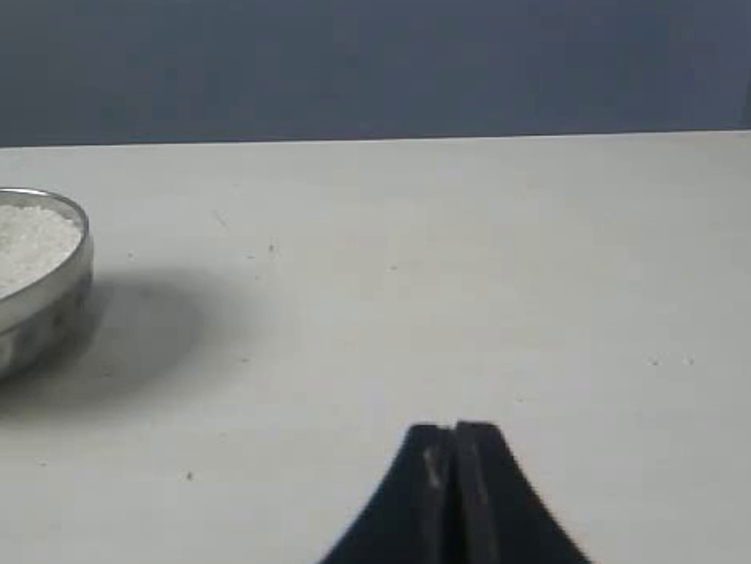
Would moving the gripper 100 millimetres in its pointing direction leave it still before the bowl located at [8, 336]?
Yep
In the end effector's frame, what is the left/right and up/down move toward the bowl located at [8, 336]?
The in-plane displacement from the gripper axis to the bowl located at [8, 336] amounts to 8.1 inches left and 3.5 inches down.
